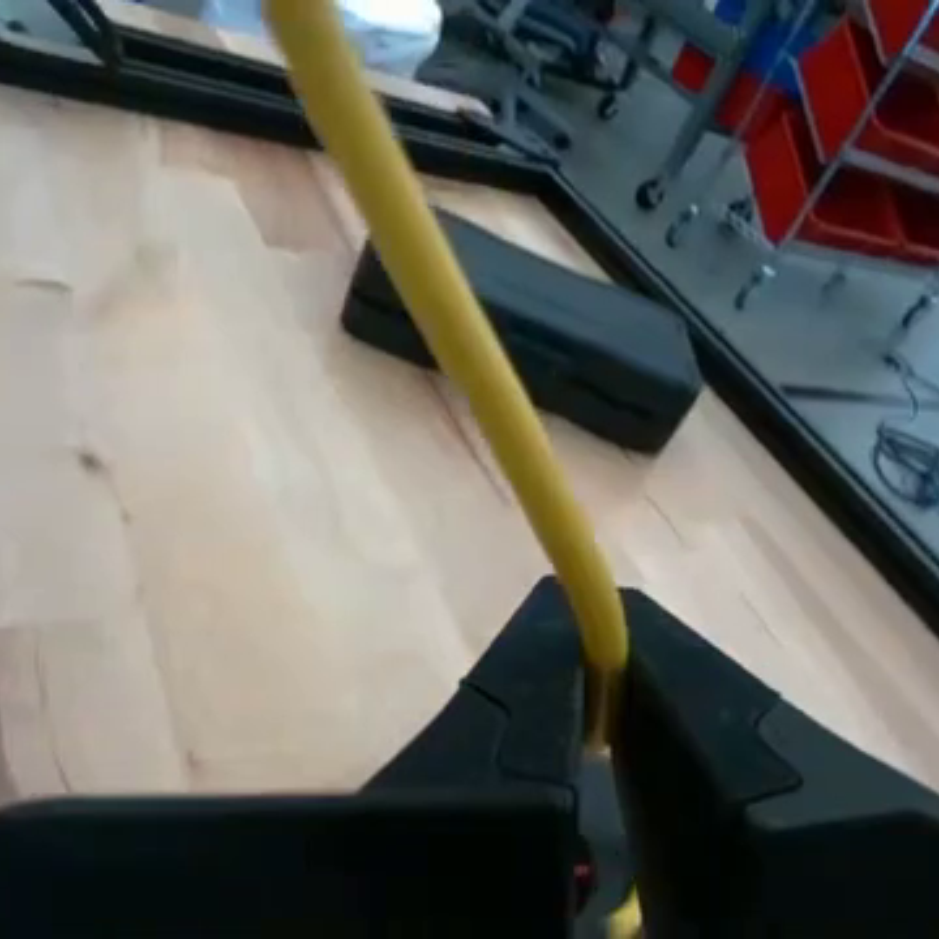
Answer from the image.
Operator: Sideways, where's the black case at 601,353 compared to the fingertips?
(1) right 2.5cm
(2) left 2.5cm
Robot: 1
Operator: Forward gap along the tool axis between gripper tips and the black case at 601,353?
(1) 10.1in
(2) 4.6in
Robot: 1
